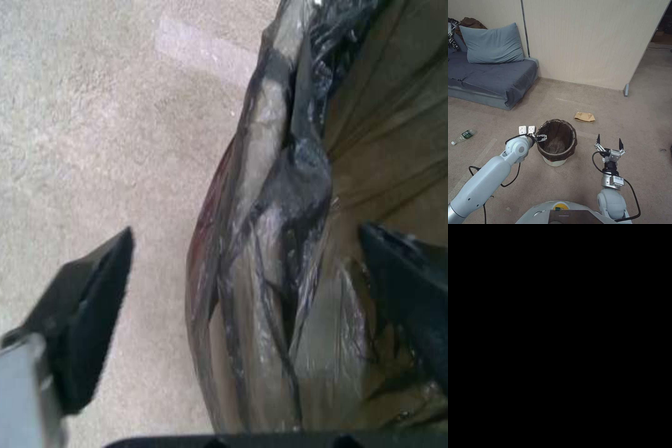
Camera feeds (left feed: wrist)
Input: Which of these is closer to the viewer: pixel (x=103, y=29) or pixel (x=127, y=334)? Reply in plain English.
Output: Of pixel (x=103, y=29) and pixel (x=127, y=334), the one in front from the camera's view is pixel (x=127, y=334).
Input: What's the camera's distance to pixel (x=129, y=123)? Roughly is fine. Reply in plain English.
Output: Relative to the camera, pixel (x=129, y=123) sits at a depth of 14 inches.
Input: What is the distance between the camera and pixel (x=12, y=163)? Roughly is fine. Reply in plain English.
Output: The distance between the lens and pixel (x=12, y=163) is 12 inches.
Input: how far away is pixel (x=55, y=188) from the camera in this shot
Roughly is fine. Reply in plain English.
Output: The z-distance from the camera to pixel (x=55, y=188) is 13 inches.
